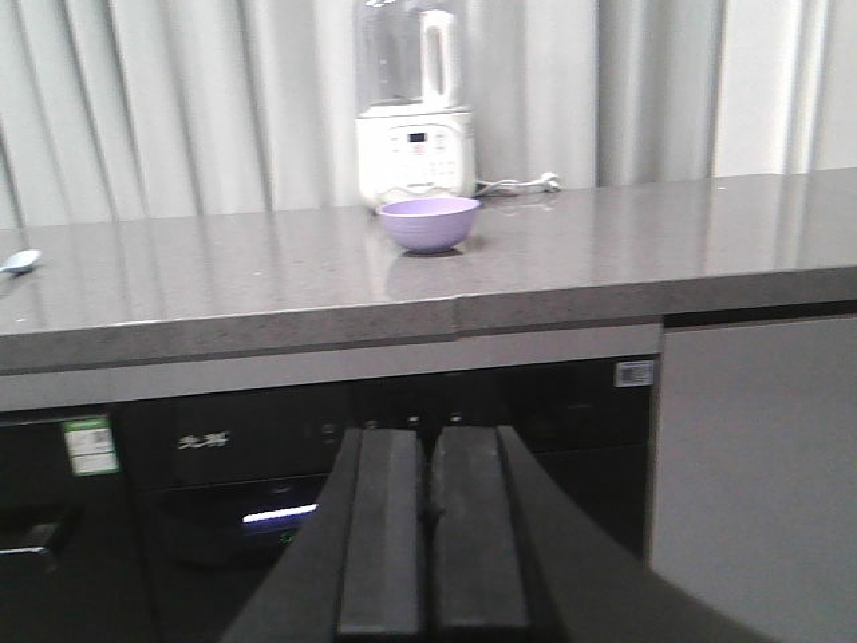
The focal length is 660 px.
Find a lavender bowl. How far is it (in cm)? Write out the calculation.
Position in the image: (433, 224)
Endpoints: (383, 225), (472, 225)
Size in pixels = 472 - 383 = 89 px
Physical size ≈ 11.4 cm
Depth = focal length * physical size / size in pixels = 660 * 11.4 / 89 = 84.5 cm
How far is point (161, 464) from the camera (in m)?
0.740
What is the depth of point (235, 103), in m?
1.235
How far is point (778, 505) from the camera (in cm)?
79.9
